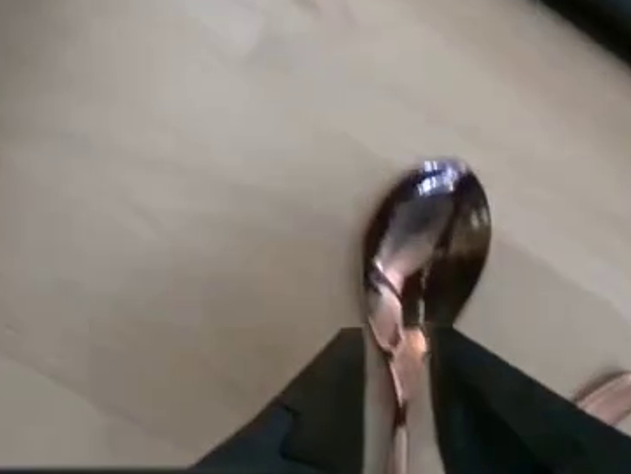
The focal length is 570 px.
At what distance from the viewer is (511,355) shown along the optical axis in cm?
15.4

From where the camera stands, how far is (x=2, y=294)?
142mm

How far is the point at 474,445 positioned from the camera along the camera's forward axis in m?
0.077

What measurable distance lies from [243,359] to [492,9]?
116mm

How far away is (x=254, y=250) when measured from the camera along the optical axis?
0.486ft

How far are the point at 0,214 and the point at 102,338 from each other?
0.039 meters

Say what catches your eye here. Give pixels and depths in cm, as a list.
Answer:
- spoon (423, 268): 14.8 cm

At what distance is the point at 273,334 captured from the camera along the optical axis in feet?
0.487

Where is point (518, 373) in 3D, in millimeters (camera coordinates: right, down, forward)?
(30, 20, 83)

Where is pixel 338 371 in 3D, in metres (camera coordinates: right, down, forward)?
(0.003, 0.020, 0.083)

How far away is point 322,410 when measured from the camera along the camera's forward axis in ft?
0.232

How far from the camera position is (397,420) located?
0.495 feet

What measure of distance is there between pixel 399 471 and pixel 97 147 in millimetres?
116

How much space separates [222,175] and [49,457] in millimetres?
83

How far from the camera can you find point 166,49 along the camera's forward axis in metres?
0.146
